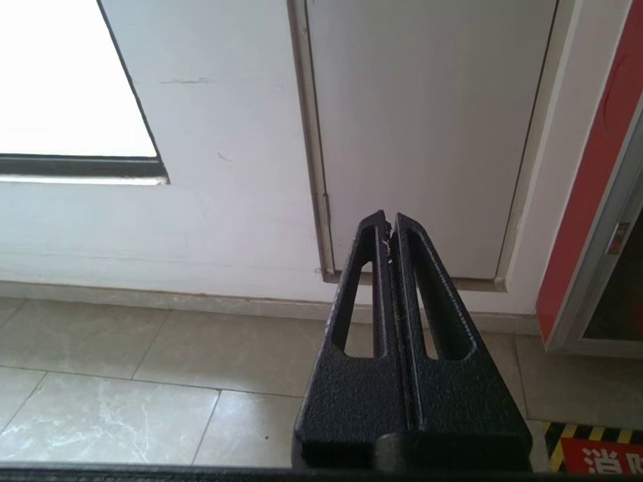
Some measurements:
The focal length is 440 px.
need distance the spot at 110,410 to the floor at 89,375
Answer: 0.5 feet.
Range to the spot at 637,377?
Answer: 3.9 feet.
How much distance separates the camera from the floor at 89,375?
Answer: 4.5 feet.
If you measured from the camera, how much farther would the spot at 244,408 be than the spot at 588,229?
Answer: 1.2 feet.
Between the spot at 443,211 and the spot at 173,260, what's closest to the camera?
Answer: The spot at 443,211.
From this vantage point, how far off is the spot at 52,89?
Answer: 3.9 feet.
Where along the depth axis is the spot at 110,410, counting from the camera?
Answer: 4.2 feet.
